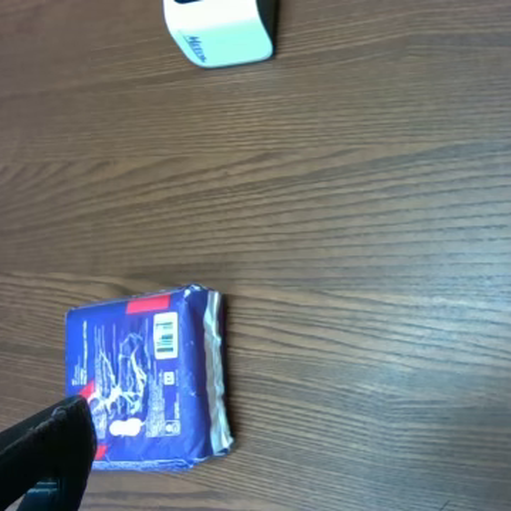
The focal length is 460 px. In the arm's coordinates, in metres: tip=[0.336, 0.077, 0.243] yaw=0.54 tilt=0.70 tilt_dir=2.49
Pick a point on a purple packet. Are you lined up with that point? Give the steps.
Purple packet: pixel (142, 339)
Spot straight below the gripper: (420, 374)
Error right in the image ≈ -0.198 m
Error up in the image ≈ 0.023 m
Image right, in the arm's axes = (cos(yaw), sin(yaw)) = (cos(0.54), sin(0.54)) = (0.858, 0.514)
Image up, in the arm's axes = (-sin(yaw), cos(yaw)) = (-0.514, 0.858)
Move = error right × image right + error up × image up = -0.198 × (0.858, 0.514) + 0.023 × (-0.514, 0.858) = (-0.182, -0.082) m
New position = tip + move = (0.336, 0.077) + (-0.182, -0.082) = (0.154, -0.005) m
Length of the move = √((-0.182)² + (-0.082)²) = 0.200 m
Lined up (within 0.02 m)? 0.200 ≥ 0.02, so no
